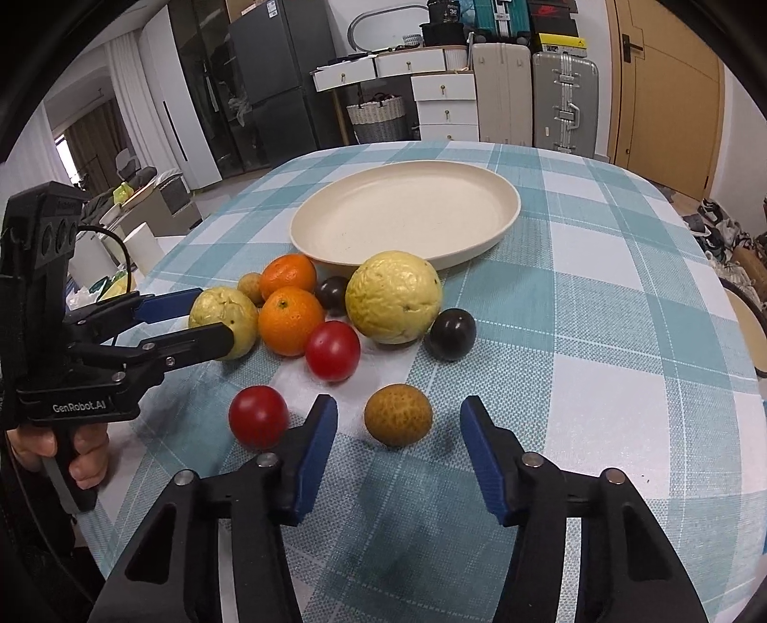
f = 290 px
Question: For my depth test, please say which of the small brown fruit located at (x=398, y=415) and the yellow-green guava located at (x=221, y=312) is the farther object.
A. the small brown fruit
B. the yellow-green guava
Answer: B.

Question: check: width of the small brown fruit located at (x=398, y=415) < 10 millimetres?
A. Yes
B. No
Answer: B.

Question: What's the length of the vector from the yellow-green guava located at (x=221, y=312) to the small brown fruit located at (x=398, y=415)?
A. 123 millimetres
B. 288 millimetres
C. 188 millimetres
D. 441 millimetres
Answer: A.

